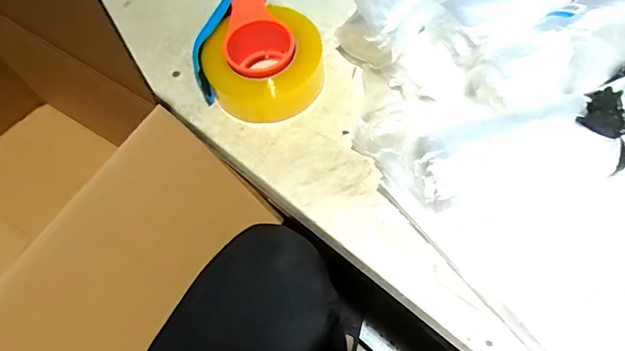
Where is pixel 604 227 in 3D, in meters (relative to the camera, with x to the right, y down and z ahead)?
(0.260, 0.046, 0.412)

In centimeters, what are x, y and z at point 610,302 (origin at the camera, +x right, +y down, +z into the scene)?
(25.4, 10.8, 39.4)

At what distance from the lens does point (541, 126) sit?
1.368ft

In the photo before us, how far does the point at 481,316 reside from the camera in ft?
1.35

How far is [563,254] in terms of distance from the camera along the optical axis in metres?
0.41

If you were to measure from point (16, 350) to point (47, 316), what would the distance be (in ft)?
0.11

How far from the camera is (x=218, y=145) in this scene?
0.51 m

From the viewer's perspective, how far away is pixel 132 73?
464 millimetres

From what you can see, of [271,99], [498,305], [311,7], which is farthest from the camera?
[311,7]

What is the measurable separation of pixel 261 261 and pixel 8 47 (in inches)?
22.39

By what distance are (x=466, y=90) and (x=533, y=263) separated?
7.87 inches

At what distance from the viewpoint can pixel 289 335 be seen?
1.344ft

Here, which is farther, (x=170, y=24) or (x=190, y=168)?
(x=170, y=24)

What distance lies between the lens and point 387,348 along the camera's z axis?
2.601 feet

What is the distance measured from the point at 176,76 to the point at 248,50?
95mm

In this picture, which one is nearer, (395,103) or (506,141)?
(506,141)

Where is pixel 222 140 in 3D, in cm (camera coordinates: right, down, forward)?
(-9.8, -3.8, 52.1)

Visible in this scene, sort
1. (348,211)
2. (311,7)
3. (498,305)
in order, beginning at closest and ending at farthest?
1. (498,305)
2. (348,211)
3. (311,7)

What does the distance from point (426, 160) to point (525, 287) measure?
142 millimetres

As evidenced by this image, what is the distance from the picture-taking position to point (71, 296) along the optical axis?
43.4 centimetres

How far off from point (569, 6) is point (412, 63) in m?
0.17

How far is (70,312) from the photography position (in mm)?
438

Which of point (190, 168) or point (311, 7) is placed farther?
point (311, 7)
